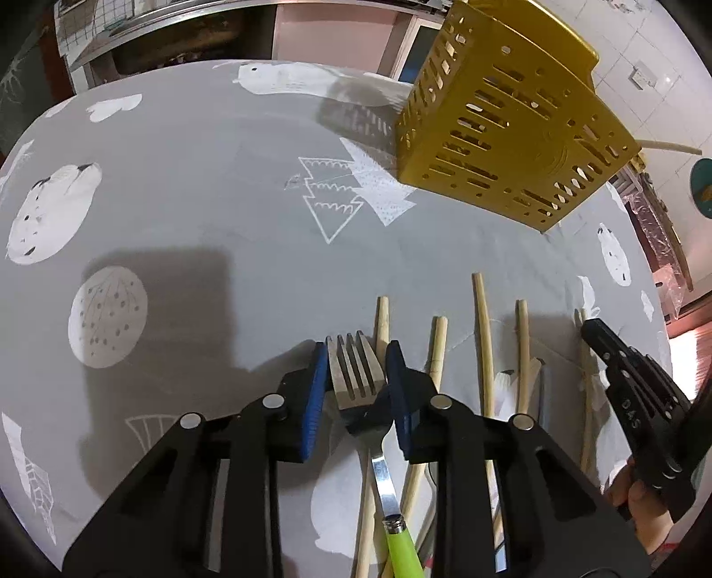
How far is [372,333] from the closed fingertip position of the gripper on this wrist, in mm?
14

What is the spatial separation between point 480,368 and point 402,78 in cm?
138.5

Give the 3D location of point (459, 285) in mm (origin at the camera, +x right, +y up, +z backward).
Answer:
(61, -1, -155)

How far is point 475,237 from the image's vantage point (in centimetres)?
17.4

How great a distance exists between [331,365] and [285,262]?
0.056 m

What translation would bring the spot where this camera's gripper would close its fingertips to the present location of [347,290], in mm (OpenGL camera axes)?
(-4, 32, -6)

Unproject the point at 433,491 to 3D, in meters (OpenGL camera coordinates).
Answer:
(0.039, -0.105, -0.105)

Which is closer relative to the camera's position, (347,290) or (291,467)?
(291,467)

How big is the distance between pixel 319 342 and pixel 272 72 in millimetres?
239

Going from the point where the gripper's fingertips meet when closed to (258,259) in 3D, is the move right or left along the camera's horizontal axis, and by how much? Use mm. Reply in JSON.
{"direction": "left", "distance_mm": 48}

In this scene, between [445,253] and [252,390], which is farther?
[445,253]

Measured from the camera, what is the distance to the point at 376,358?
12.7 centimetres

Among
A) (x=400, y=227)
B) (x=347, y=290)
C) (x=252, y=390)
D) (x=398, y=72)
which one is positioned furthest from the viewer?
(x=398, y=72)

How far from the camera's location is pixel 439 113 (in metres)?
0.126

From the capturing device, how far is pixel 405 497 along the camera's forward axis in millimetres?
102

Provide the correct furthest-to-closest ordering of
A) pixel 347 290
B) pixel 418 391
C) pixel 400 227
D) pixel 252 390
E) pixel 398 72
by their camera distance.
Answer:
pixel 398 72 → pixel 400 227 → pixel 347 290 → pixel 252 390 → pixel 418 391

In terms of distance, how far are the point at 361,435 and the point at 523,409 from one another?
0.337 ft

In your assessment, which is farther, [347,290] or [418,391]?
[347,290]

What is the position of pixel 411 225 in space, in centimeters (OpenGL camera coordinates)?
(3.4, 3.5, -16.2)

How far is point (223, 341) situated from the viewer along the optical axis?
11.3 centimetres

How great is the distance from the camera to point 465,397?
0.129m

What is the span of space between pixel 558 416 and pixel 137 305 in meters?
0.265

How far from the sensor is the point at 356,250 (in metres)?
0.146

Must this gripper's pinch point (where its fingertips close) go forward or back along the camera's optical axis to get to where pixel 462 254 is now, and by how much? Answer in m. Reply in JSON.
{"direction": "forward", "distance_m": 0.033}

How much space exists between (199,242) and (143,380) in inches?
3.02

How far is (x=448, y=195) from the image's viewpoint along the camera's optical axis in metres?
0.184

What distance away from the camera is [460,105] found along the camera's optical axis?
0.117 metres
